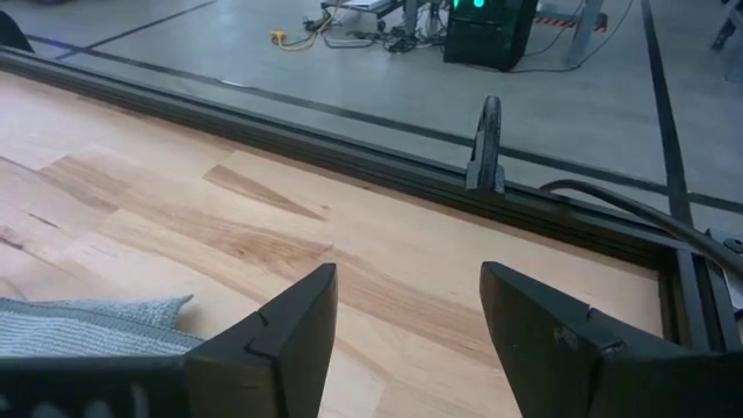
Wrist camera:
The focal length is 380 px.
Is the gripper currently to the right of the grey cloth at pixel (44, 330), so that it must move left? Yep.
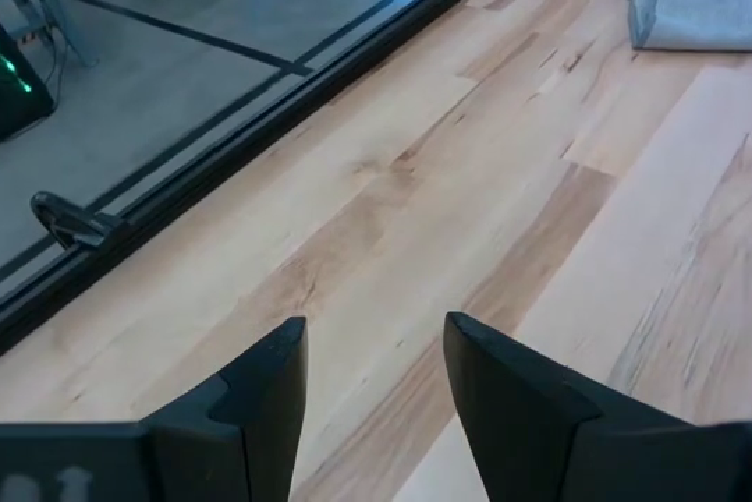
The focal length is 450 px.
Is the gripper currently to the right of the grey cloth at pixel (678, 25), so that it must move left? Nope.
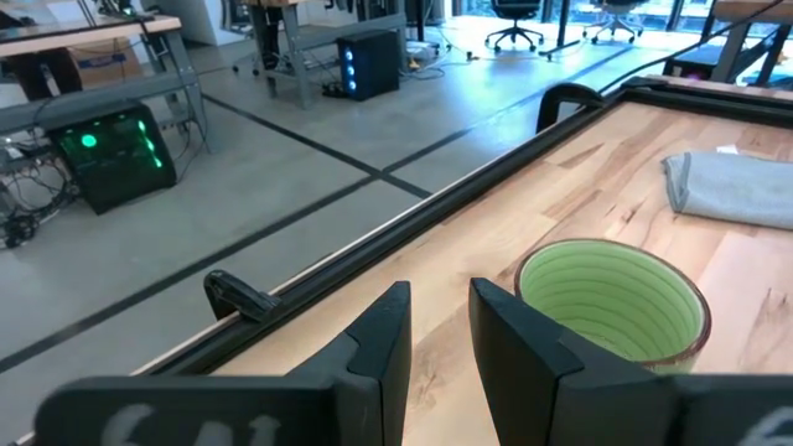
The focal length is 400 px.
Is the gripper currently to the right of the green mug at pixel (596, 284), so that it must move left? Nope.
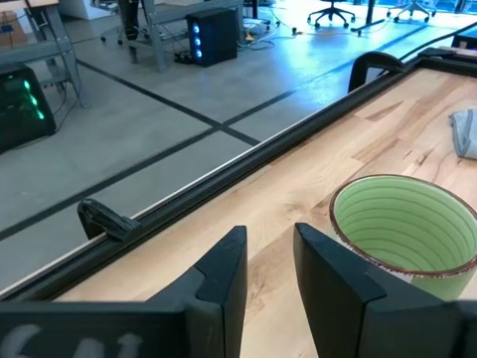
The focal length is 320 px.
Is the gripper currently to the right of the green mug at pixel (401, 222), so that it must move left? Nope.
